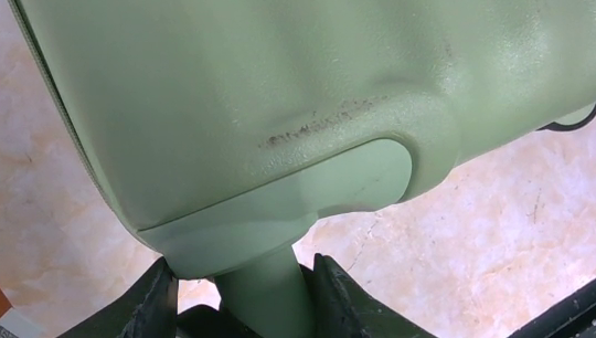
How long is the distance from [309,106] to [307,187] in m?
0.020

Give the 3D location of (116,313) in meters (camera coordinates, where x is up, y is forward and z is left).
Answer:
(-0.028, 0.089, 0.036)

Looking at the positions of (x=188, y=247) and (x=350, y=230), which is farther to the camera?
(x=350, y=230)

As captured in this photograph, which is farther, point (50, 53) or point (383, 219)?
point (383, 219)

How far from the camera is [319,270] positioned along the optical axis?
12.7cm

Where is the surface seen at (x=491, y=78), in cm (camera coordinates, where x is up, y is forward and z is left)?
(2.4, 13.4, -5.1)

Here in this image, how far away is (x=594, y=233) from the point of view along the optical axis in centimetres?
47.9

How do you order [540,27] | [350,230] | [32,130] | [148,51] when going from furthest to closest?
[350,230]
[32,130]
[540,27]
[148,51]

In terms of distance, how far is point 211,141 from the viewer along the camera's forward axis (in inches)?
4.43

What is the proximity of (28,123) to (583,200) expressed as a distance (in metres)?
0.485

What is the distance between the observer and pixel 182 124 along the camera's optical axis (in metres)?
0.112

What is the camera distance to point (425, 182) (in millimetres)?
137

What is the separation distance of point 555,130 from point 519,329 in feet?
0.610

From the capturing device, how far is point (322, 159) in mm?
118

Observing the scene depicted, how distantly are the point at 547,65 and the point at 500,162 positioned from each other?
323 mm

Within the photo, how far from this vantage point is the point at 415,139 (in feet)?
0.416

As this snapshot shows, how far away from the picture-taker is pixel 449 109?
0.426 feet

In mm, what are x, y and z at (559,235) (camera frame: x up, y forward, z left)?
(-63, 466, -241)

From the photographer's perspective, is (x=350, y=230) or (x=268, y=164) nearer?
(x=268, y=164)

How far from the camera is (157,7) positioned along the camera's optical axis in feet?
0.357

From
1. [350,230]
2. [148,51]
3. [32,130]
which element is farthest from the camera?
[350,230]

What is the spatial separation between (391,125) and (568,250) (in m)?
0.426

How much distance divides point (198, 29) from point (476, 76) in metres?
0.073
